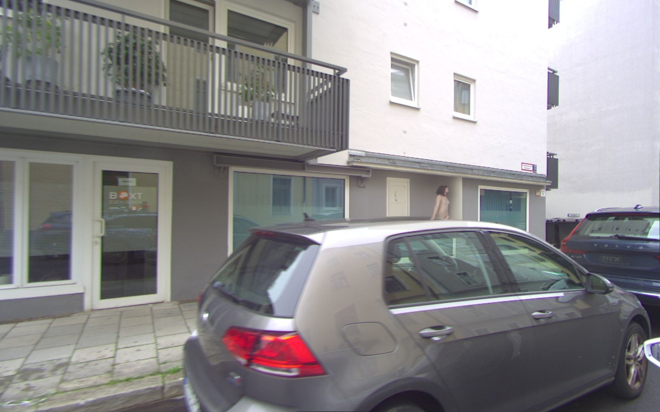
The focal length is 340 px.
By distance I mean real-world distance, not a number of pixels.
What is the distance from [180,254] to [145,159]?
4.73ft

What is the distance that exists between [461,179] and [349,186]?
11.2 feet

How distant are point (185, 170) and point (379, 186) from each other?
379 centimetres

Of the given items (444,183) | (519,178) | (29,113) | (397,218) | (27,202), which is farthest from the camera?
(519,178)

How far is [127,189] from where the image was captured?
4879 millimetres

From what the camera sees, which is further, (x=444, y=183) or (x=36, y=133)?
(x=444, y=183)

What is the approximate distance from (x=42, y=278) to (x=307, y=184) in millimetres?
6639

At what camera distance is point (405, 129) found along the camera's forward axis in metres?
7.48

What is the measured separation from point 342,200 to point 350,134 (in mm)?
1271

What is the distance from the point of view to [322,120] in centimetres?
488

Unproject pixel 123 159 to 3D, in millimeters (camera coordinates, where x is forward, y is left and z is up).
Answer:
(4840, 2982, 677)

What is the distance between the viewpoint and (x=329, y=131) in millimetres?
4827

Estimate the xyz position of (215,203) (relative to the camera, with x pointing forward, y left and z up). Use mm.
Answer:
(5447, 1888, 84)

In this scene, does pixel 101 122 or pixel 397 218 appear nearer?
pixel 101 122

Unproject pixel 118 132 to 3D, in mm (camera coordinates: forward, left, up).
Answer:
(4741, 2997, 1026)

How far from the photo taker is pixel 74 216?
4532mm

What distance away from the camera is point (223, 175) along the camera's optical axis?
5.50 metres

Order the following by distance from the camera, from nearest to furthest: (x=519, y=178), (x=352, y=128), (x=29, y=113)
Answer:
(x=29, y=113), (x=352, y=128), (x=519, y=178)

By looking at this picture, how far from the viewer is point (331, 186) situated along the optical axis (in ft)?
22.6

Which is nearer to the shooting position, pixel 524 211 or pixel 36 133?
pixel 36 133

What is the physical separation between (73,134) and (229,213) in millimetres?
2314

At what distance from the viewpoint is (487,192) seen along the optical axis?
9.31 metres

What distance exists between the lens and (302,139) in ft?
15.3
